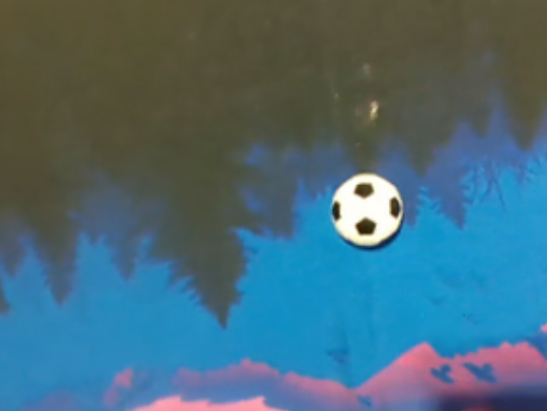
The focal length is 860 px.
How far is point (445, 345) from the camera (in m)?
0.447
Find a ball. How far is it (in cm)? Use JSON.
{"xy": [365, 210], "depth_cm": 41.7}
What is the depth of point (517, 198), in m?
0.438
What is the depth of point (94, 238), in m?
0.463
